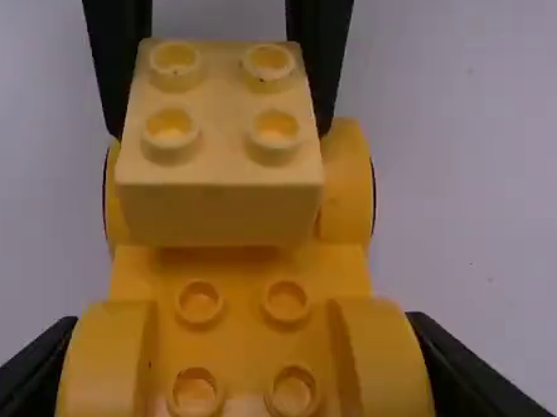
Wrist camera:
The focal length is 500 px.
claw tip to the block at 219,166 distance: 1.4 inches
